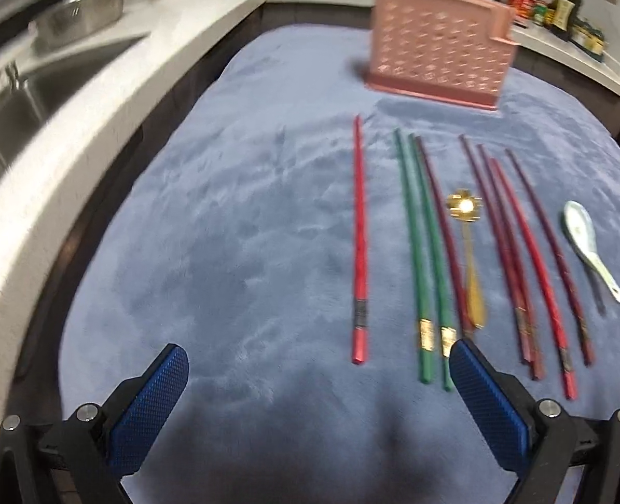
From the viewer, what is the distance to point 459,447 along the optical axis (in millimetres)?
146

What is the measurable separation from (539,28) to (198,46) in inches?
47.49

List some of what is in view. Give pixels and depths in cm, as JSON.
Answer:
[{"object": "lone red chopstick", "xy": [359, 244], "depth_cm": 21.9}, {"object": "gold spoon", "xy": [468, 244], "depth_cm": 22.6}, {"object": "blue-grey cloth", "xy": [222, 244], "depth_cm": 21.8}]

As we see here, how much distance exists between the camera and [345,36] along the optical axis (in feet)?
1.600

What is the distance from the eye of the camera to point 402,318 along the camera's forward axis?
7.61 inches

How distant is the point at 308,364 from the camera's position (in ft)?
0.583

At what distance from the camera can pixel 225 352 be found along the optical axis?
0.592 ft

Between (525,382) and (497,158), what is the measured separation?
22.9cm

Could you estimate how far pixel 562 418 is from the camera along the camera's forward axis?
55mm

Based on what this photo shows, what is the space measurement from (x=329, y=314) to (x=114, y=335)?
0.145 metres

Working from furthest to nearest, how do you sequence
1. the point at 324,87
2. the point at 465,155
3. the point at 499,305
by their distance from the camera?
1. the point at 324,87
2. the point at 465,155
3. the point at 499,305

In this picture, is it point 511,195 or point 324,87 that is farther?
point 324,87

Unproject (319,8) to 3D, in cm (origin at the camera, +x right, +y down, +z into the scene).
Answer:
(2.3, -63.6, 65.4)

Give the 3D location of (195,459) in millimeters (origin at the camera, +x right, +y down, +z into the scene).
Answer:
(-64, 115, 142)

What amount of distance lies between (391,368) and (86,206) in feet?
0.928

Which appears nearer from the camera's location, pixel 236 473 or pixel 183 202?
pixel 236 473

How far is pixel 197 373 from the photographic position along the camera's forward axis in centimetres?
17.2

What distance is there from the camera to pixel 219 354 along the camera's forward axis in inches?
7.08
